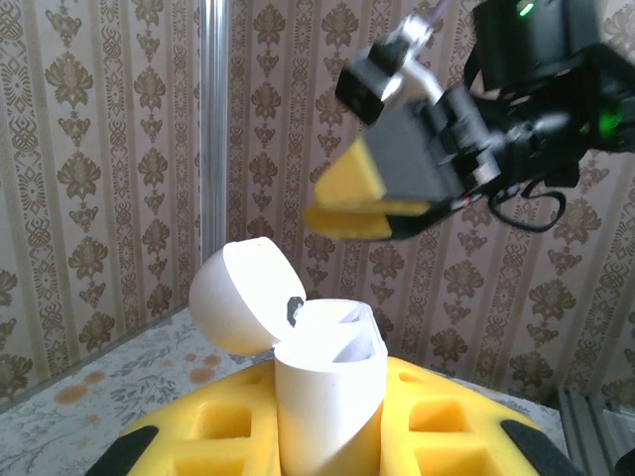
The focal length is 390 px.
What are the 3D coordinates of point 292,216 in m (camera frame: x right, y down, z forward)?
(-0.059, -0.045, 0.800)

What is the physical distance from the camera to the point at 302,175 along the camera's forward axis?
30.20 inches

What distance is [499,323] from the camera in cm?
67.5

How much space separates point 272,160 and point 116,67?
309mm

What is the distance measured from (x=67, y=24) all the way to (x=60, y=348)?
48.4 centimetres

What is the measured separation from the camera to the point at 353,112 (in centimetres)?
29.0

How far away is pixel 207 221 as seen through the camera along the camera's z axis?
0.86 m

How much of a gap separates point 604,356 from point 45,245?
883mm

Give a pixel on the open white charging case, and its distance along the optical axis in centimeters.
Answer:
(327, 388), 6.7 centimeters

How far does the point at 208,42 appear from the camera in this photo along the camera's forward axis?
74.6 centimetres

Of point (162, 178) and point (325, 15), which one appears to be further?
point (162, 178)

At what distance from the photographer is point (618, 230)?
0.57m

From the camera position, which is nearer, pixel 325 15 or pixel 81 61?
pixel 81 61

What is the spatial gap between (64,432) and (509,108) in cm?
60.9

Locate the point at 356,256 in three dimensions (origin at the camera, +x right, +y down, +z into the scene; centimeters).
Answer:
(7.0, 3.5, 76.0)

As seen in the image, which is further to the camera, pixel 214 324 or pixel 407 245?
pixel 407 245

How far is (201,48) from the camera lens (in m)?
0.75

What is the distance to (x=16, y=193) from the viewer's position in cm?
51.0
